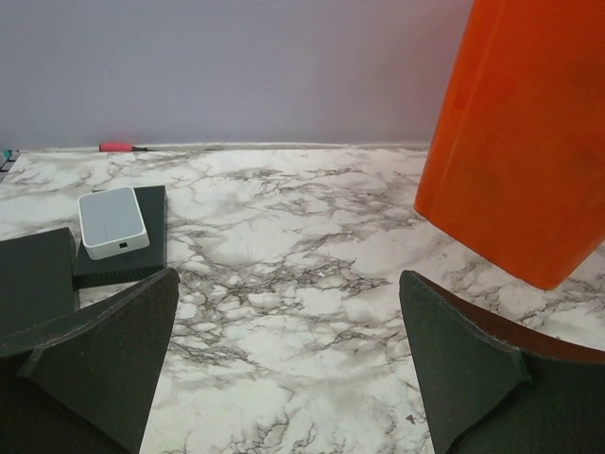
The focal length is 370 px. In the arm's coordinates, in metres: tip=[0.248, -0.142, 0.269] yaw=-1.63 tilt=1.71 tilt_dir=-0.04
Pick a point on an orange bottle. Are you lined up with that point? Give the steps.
Orange bottle: at (513, 180)
Spot straight below the gripper: below the picture
Error right in the picture: about 0.271 m
Error up in the picture: about 0.278 m
Picture right, in the arm's axes = (cos(yaw), sin(yaw)) = (cos(-1.63), sin(-1.63)) = (-0.059, -0.998)
Picture up, in the arm's axes = (-sin(yaw), cos(yaw)) = (0.998, -0.059)
Move = error right * picture right + error up * picture up = 0.271 * (-0.059, -0.998) + 0.278 * (0.998, -0.059) = (0.261, -0.287) m
New position = tip + move = (0.248, -0.142) + (0.261, -0.287) = (0.509, -0.429) m
Length of the move = sqrt(0.261^2 + (-0.287)^2) = 0.388 m
Lined up (within 0.02 m)? 0.388 >= 0.02, so no
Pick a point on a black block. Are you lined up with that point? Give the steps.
Black block: at (129, 267)
Spot straight below the gripper: below the picture
Error right in the picture: about -0.182 m
Error up in the picture: about 0.198 m
Picture right, in the arm's axes = (cos(yaw), sin(yaw)) = (cos(-1.63), sin(-1.63)) = (-0.059, -0.998)
Picture up, in the arm's axes = (-sin(yaw), cos(yaw)) = (0.998, -0.059)
Move = error right * picture right + error up * picture up = -0.182 * (-0.059, -0.998) + 0.198 * (0.998, -0.059) = (0.208, 0.170) m
New position = tip + move = (0.248, -0.142) + (0.208, 0.170) = (0.456, 0.028) m
Length of the move = sqrt(0.208^2 + 0.170^2) = 0.269 m
Lined up (within 0.02 m)? 0.269 >= 0.02, so no
